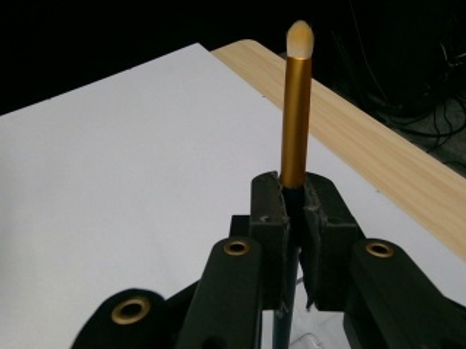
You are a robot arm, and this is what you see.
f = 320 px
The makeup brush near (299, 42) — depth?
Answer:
About 8.3 centimetres from the camera.
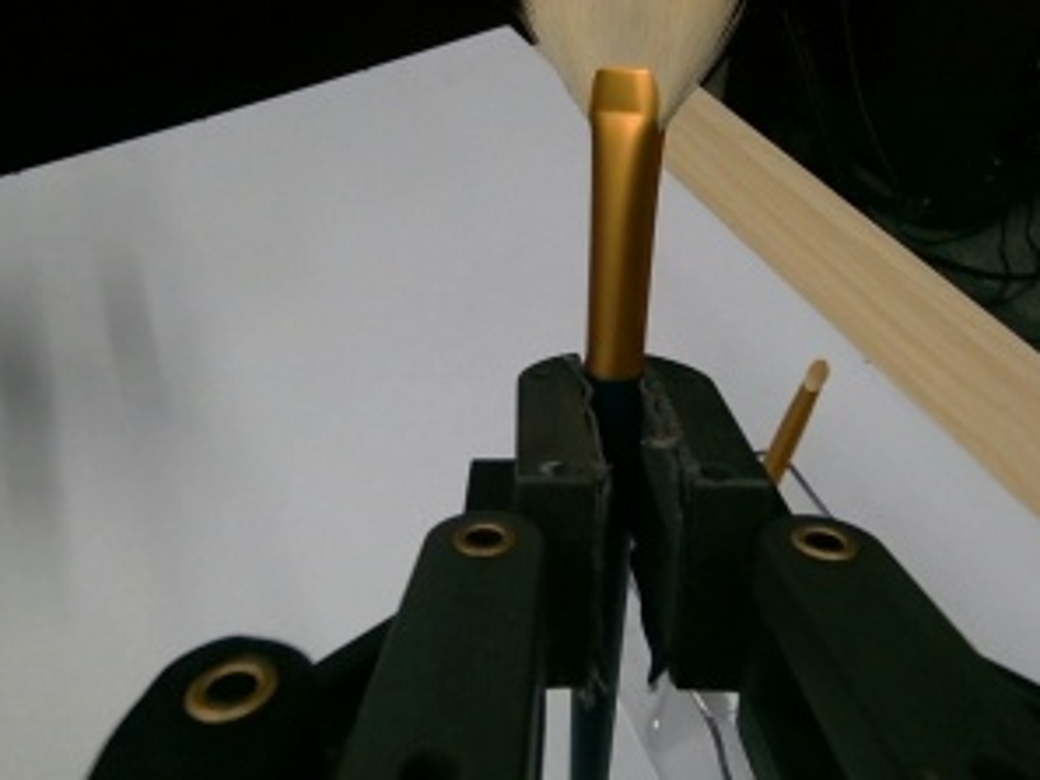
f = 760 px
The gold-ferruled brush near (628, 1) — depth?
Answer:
About 8.3 centimetres from the camera.
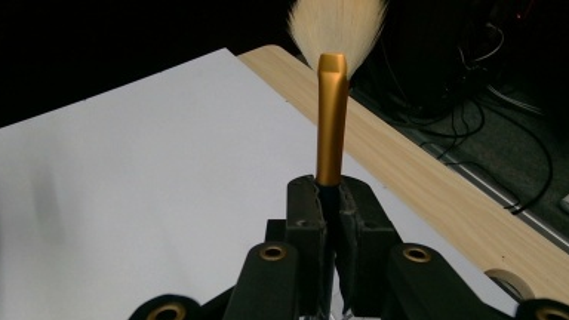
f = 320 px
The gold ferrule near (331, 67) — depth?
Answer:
About 8.2 centimetres from the camera.
